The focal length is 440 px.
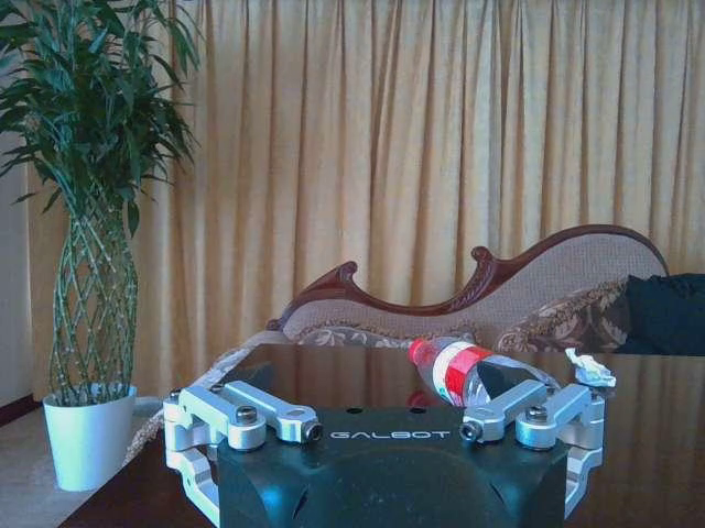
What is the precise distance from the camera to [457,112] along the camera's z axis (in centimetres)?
226.0

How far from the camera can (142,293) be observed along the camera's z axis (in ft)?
7.545

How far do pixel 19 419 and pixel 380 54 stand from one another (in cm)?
267.5

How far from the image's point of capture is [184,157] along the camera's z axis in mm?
2275

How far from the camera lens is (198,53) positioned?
2250 millimetres

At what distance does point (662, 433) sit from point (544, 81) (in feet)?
7.673

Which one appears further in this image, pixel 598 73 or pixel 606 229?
pixel 598 73

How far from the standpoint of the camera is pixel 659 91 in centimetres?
228.7

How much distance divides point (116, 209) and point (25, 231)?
3.323ft

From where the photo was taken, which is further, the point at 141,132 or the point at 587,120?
the point at 587,120

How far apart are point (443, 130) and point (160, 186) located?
1529 millimetres

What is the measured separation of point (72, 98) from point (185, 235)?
92.1 cm

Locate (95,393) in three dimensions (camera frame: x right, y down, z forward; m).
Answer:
(-1.064, 0.500, 1.730)

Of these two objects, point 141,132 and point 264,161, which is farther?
point 264,161

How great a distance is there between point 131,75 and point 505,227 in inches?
74.05

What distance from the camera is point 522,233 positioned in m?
2.335

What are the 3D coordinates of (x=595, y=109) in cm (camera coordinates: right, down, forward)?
(127.2, -86.2, 230.5)

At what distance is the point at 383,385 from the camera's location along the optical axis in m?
0.492

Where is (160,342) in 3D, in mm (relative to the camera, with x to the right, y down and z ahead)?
(-1058, 391, 2302)

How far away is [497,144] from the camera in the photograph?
2296 mm

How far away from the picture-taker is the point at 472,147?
228.6 cm
